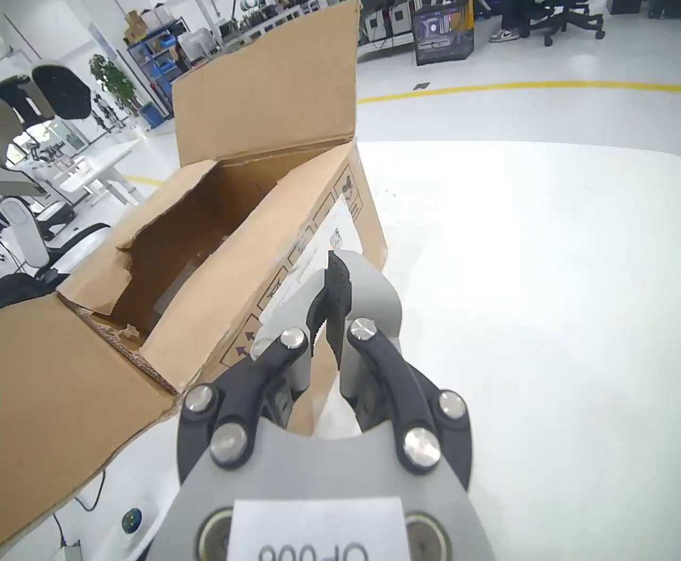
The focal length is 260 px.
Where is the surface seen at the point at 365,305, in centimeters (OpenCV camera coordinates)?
(1.3, 1.3, 9.5)

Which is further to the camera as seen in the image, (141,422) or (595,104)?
(595,104)

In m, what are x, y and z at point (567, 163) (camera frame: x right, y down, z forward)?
(0.319, -0.144, 0.315)

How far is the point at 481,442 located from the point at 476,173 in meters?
0.344

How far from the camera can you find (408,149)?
1.548 feet

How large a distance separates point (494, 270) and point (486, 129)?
1565 mm

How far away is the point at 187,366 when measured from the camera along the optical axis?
5.56 inches

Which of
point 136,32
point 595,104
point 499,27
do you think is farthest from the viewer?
point 136,32

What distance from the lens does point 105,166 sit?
5.353ft

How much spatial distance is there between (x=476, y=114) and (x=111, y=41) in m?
5.886

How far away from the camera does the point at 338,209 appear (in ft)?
0.704

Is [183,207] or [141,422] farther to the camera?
[183,207]

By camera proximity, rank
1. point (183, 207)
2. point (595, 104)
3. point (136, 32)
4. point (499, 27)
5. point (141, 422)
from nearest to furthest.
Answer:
point (141, 422), point (183, 207), point (595, 104), point (499, 27), point (136, 32)

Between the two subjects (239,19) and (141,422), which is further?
(239,19)

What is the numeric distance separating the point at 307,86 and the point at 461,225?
23.9 cm

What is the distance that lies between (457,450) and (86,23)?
267.70 inches

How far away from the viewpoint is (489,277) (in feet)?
0.879

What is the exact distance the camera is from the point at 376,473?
0.053 metres

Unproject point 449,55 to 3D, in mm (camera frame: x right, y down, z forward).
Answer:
(1058, -1906, 2111)

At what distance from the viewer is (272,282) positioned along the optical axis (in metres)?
0.167

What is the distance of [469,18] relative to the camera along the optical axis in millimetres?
1888

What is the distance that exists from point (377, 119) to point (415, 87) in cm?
51.0

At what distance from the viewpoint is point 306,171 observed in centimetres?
23.3
